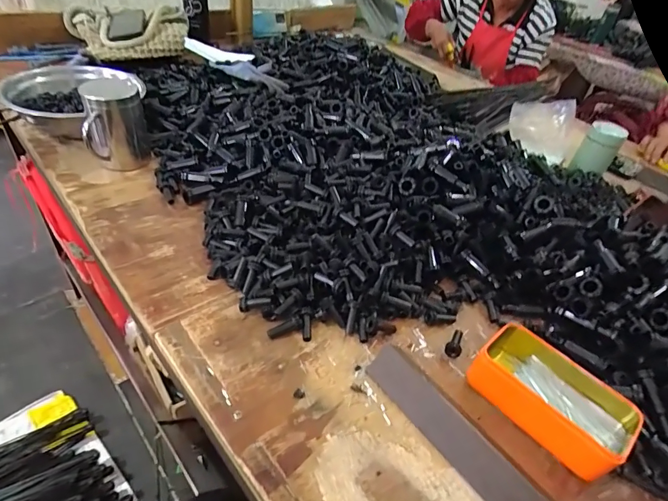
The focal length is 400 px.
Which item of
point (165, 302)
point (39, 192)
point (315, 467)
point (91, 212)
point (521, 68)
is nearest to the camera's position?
point (315, 467)

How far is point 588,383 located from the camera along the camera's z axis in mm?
408

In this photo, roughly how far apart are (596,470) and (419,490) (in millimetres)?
161

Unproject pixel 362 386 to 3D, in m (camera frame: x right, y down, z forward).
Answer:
(0.029, 0.140, 0.416)

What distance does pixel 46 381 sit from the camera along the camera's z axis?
3.623ft

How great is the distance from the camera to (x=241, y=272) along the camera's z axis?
19.34 inches

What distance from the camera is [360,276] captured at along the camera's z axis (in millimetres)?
481

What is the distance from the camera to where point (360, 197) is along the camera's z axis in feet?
1.795

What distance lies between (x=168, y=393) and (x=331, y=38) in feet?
3.152

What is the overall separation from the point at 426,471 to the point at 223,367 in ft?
0.713

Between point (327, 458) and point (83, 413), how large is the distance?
0.960 m

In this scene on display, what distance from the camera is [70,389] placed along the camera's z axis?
1103mm

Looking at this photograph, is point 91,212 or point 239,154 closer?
point 91,212

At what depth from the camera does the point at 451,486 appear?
0.358 metres

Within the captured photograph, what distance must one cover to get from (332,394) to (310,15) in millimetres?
1290

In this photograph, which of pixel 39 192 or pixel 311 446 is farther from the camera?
pixel 39 192

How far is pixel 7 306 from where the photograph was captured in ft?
4.163

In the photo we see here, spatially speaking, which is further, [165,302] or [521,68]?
[521,68]

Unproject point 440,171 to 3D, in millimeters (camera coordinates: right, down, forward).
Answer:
(156, -115, 591)

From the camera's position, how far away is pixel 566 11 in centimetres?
203.3

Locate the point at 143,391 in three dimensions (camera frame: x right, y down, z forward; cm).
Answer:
(-46.4, 34.4, 98.7)

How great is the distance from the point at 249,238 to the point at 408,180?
233mm

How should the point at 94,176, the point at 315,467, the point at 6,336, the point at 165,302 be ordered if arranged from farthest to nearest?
the point at 6,336, the point at 94,176, the point at 165,302, the point at 315,467
